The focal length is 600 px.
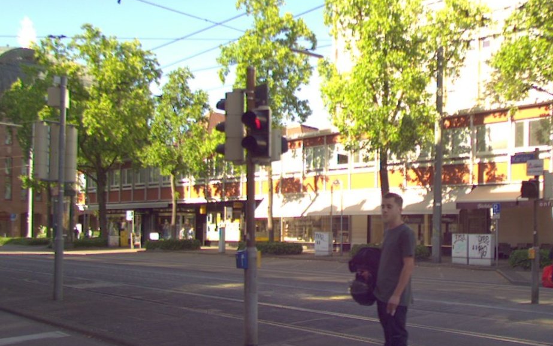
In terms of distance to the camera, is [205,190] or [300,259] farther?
[205,190]

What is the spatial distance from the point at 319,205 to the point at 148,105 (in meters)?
21.5

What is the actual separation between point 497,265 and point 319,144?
17.4 meters

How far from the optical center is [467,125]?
32.1 meters

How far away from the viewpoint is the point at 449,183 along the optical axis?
3253cm

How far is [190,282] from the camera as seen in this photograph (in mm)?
16502

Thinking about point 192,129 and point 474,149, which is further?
point 192,129

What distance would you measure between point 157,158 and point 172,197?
10.3 meters

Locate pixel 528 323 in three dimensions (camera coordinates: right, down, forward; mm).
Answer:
(3989, 2308, 8959)

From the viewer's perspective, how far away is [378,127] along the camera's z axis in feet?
109

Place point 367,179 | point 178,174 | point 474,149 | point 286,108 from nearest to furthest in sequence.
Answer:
point 474,149 < point 367,179 < point 286,108 < point 178,174

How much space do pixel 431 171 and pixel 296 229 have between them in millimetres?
14464

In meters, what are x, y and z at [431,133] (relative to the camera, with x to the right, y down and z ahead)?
(7.76, -1.93, 29.56)

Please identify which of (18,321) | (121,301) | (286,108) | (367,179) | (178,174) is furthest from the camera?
(178,174)

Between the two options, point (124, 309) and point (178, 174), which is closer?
point (124, 309)

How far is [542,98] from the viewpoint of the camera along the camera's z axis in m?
28.6

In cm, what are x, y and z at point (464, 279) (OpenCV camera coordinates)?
(674, 370, 2068)

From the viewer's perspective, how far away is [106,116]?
153ft

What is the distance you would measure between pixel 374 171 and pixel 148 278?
2164 centimetres

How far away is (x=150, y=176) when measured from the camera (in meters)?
56.7

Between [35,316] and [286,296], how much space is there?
491 centimetres

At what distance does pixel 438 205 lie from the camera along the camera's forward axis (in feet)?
93.2

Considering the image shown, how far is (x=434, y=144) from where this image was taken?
28858 mm
